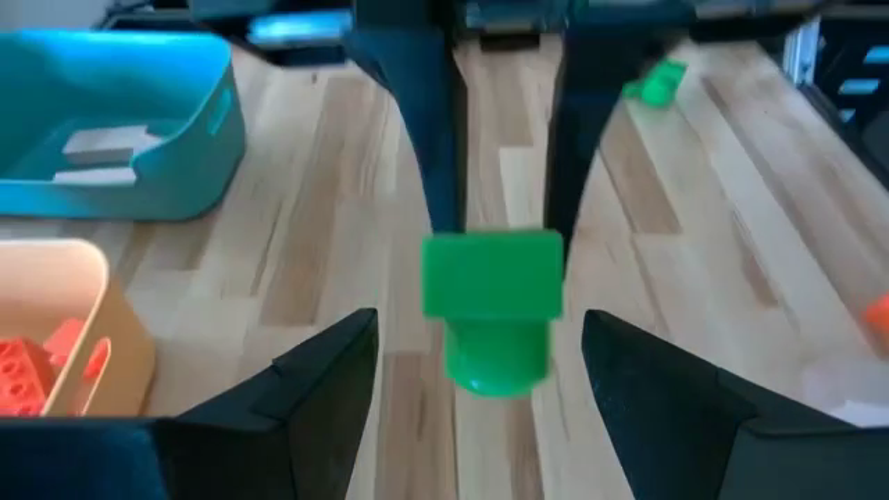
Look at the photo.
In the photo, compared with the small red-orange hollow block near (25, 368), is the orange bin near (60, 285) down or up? up
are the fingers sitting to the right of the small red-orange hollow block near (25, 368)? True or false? True
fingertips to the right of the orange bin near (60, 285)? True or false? True
